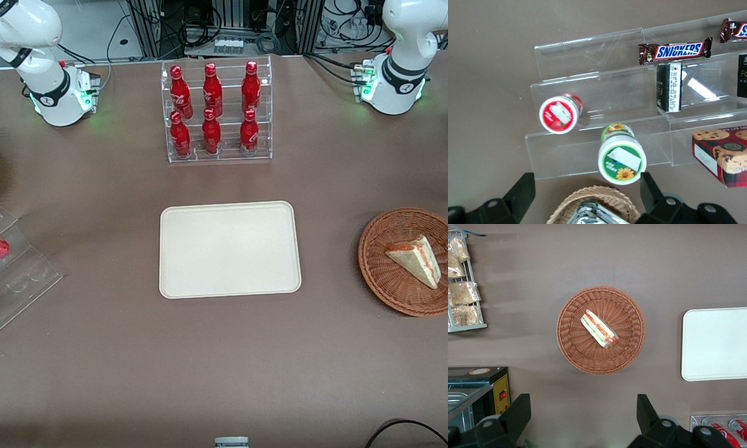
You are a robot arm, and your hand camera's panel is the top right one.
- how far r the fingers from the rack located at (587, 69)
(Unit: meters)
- 0.297 meters
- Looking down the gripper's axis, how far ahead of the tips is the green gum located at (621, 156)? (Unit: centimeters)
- 4.7 centimeters
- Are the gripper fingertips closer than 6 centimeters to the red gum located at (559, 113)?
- Nope
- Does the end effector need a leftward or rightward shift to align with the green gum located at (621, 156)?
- Right
